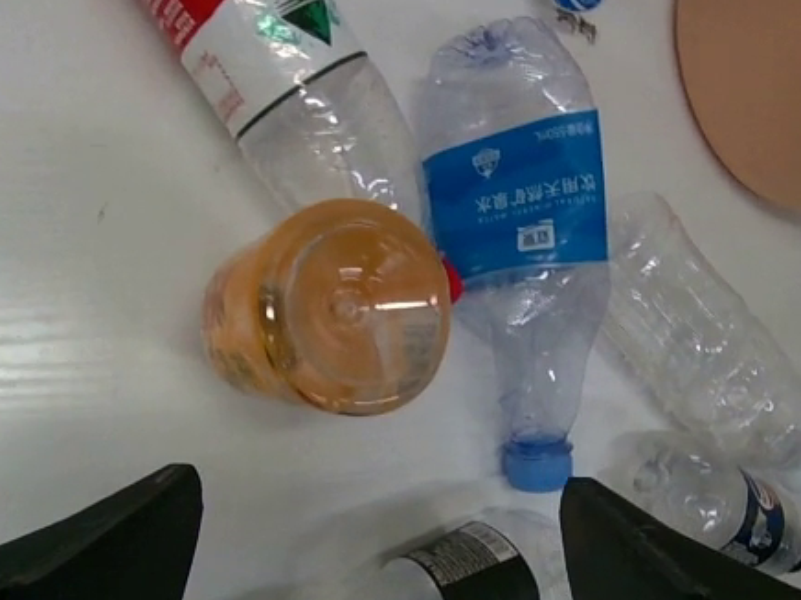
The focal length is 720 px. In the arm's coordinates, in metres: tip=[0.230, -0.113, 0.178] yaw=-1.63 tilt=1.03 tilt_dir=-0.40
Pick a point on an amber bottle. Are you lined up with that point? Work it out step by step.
Amber bottle: pixel (329, 305)
Spot straight below the gripper: (195, 465)
Gap right in the picture ≈ 0.010 m
Gap up in the picture ≈ 0.047 m
Picture right, in the arm's axes = (cos(yaw), sin(yaw)) = (cos(-1.63), sin(-1.63)) = (-0.059, -0.998)
Picture up, in the arm's axes = (-sin(yaw), cos(yaw)) = (0.998, -0.059)
Move = gap right × picture right + gap up × picture up = 0.010 × (-0.059, -0.998) + 0.047 × (0.998, -0.059) = (0.046, -0.013) m
New position = tip + move = (0.230, -0.113) + (0.046, -0.013) = (0.276, -0.126) m
Length of the move = √(0.046² + (-0.013)²) = 0.048 m
Lined up (within 0.02 m)? 0.048 ≥ 0.02, so no
